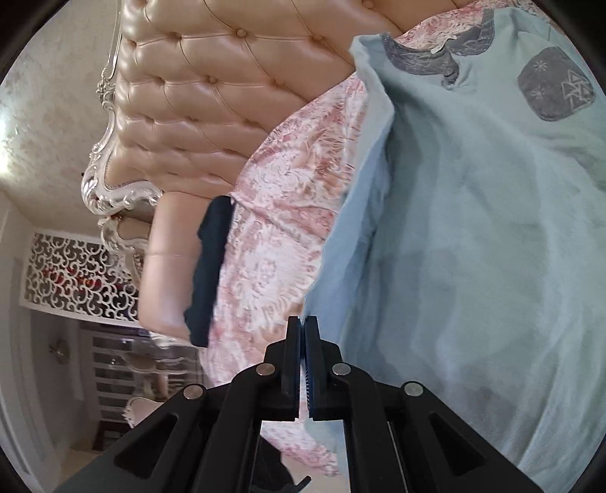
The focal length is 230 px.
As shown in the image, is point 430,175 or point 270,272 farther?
point 270,272

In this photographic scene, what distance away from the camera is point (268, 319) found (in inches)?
11.39

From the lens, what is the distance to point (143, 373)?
2405mm

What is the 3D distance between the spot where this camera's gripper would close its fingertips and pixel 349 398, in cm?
6.7

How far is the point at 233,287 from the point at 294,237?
0.587ft

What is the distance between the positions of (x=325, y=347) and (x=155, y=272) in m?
0.71

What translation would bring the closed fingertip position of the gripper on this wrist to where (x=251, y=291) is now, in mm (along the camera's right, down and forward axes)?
(-72, 8, 212)

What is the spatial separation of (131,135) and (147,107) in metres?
0.14

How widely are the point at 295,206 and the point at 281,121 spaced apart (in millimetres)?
297

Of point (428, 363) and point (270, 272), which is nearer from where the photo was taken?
point (428, 363)

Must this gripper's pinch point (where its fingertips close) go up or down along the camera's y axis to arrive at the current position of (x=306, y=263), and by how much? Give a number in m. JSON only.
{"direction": "up", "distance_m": 0.034}

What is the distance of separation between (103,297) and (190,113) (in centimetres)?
221.9

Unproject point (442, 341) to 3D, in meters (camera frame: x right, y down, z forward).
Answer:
(0.085, 0.048, 0.114)

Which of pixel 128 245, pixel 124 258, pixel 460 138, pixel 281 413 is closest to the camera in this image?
pixel 281 413

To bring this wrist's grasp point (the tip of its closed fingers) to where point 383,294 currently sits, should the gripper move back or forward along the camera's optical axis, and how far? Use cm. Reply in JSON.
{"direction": "forward", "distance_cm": 2.4}

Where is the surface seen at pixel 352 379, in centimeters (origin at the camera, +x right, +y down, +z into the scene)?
(1.9, 4.1, 7.2)

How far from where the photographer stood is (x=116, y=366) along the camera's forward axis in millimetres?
2213

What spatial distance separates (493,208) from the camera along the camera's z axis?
0.321 feet

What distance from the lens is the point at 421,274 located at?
0.13 meters

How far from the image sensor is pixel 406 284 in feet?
0.46

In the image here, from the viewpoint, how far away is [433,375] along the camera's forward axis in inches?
4.44

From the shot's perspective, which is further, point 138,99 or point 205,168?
point 205,168

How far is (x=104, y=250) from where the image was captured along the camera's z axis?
5.885ft

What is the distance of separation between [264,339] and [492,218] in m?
0.28

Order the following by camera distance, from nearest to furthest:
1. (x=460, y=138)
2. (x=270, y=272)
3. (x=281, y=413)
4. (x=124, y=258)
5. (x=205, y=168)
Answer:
(x=281, y=413) → (x=460, y=138) → (x=270, y=272) → (x=205, y=168) → (x=124, y=258)

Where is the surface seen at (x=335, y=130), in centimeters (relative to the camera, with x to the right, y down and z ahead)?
(5.1, -18.1, 28.5)

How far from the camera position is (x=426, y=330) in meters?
0.12
